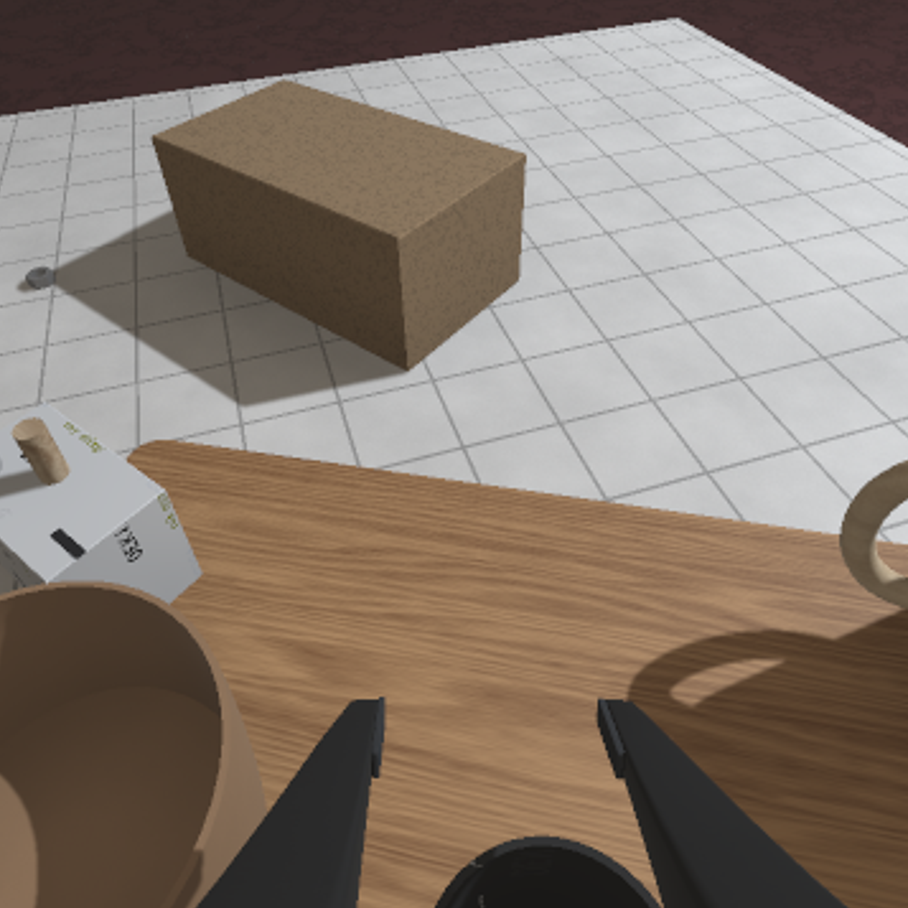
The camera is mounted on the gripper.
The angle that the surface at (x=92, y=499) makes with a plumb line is 90 degrees.
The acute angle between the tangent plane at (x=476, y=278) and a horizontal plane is 90 degrees.
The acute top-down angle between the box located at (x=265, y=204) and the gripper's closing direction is 39 degrees.
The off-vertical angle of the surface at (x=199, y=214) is 0 degrees.
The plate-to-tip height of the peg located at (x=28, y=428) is 2.2 cm.
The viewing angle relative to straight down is 42 degrees.
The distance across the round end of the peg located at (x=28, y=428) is 1.0 cm.
